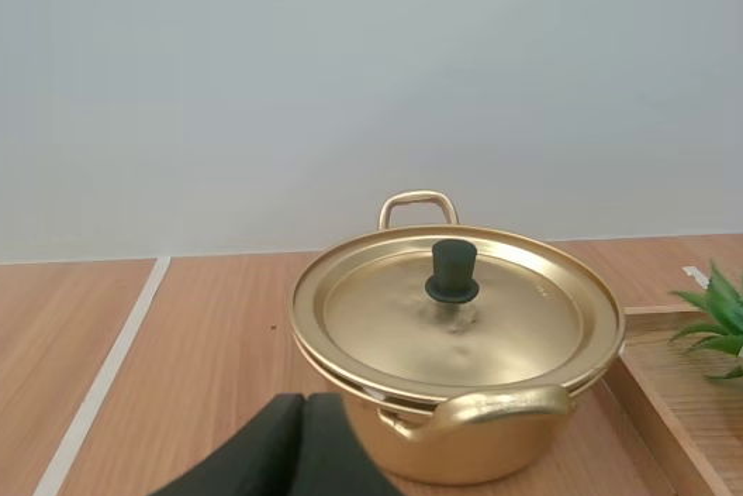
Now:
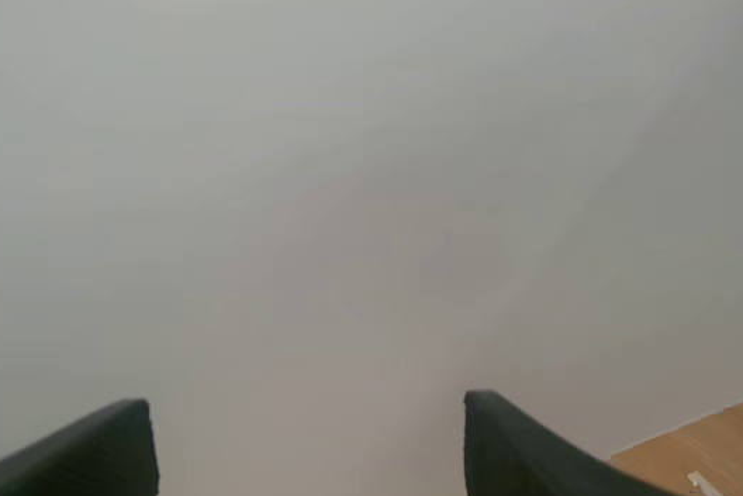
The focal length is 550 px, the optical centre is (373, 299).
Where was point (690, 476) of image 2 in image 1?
[685, 268]
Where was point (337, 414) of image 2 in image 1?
[313, 32]
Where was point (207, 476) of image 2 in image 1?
[136, 58]
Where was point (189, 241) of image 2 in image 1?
out of view
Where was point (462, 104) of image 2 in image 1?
out of view
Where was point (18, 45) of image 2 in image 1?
out of view
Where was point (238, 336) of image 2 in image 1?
out of view
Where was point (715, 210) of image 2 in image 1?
out of view
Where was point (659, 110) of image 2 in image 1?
out of view
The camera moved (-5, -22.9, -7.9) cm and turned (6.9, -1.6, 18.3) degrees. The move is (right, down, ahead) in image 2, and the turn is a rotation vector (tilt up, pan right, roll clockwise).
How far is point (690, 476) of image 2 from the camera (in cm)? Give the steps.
In image 1: (685, 268)
Lens distortion: small
Corrected for the turn = (685, 268) rotated by (-6.9, 1.6, -18.3) degrees = (687, 234)
Disparity in y = 234 - 476 = -242 px
Pixels from centre = 234 - 299 = -65 px
Depth = (focal length * move down - pixels from centre * move ahead) / disparity = (550 * (-22.9) - (-65) * (-7.9)) / (-242) = (-12595 - 513.5) / (-242) = -13108.5 / (-242) = 54.2 cm
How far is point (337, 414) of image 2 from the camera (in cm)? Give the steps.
In image 1: (313, 32)
Lens distortion: small
Corrected for the turn = (313, 32) rotated by (-6.9, 1.6, -18.3) degrees = (264, 137)
Disparity in y = 137 - 414 = -277 px
Pixels from centre = 137 - 299 = -162 px
Depth = (focal length * move down - pixels from centre * move ahead) / disparity = (550 * (-22.9) - (-162) * (-7.9)) / (-277) = (-12595 - 1279.8) / (-277) = -13874.8 / (-277) = 50.1 cm
